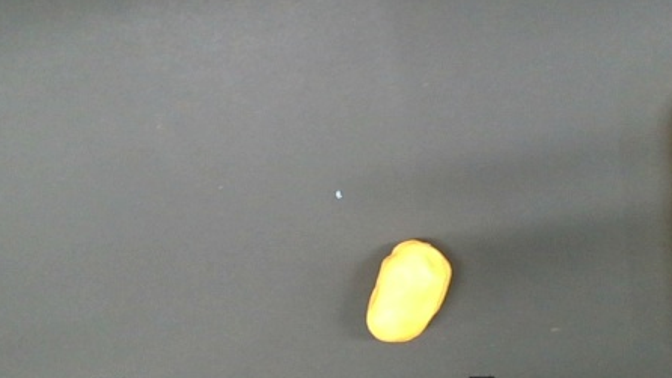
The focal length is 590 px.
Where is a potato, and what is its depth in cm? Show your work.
Location: (409, 292)
Opposite edges: (392, 342), (427, 241)
Apparent size = sqrt((427 - 392)**2 + (342 - 241)**2) = 107 px
True size ~ 9.2 cm
Distance = focal length * true size / apparent size = 590 * 9.2 / 107 = 50.7 cm
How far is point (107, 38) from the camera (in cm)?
50.5
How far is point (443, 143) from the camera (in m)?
0.509
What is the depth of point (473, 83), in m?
0.497
